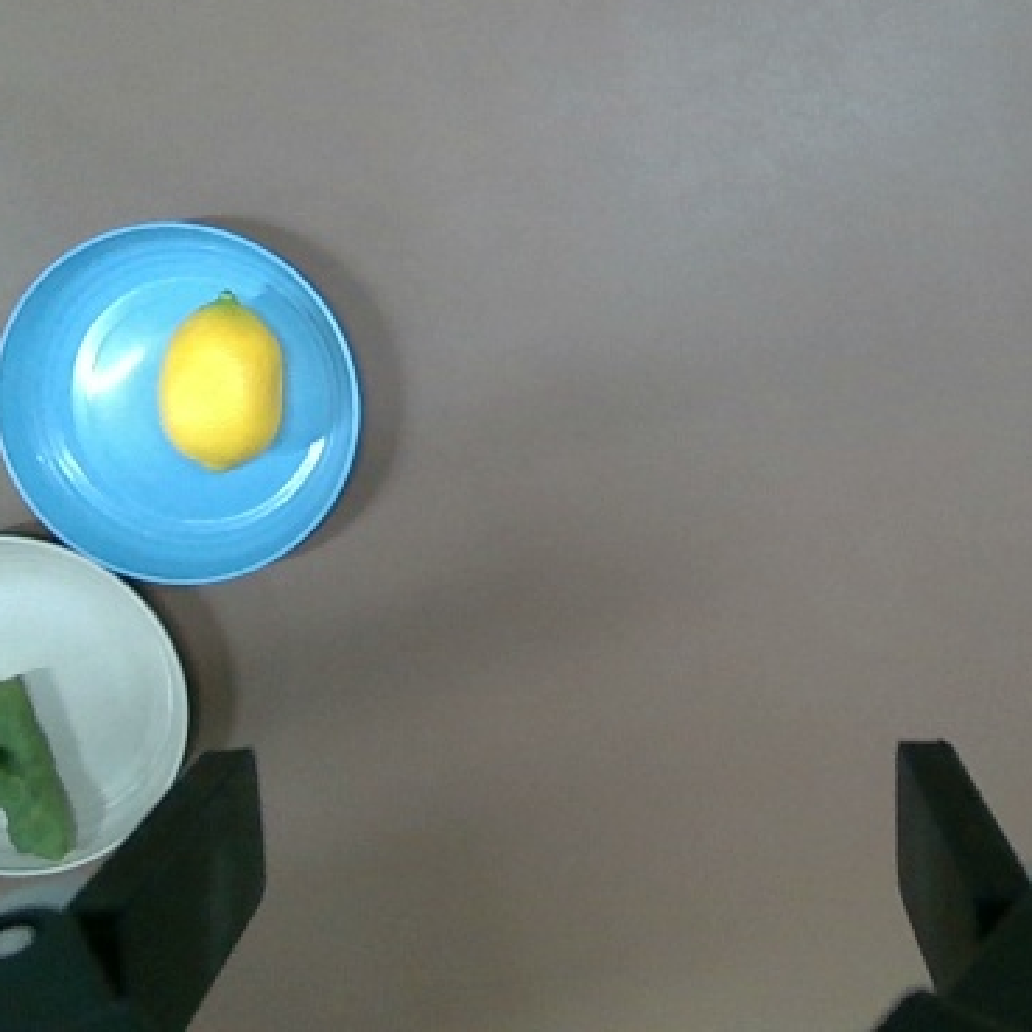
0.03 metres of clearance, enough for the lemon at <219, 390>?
No.
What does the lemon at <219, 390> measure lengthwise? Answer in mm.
90 millimetres or so.
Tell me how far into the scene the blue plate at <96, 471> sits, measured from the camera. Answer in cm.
Its depth is about 60.2 centimetres.
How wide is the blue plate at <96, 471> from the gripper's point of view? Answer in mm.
About 198 millimetres.
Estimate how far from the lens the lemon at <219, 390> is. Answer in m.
It's 0.545 metres away.
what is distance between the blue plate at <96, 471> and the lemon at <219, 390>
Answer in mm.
About 119 millimetres.
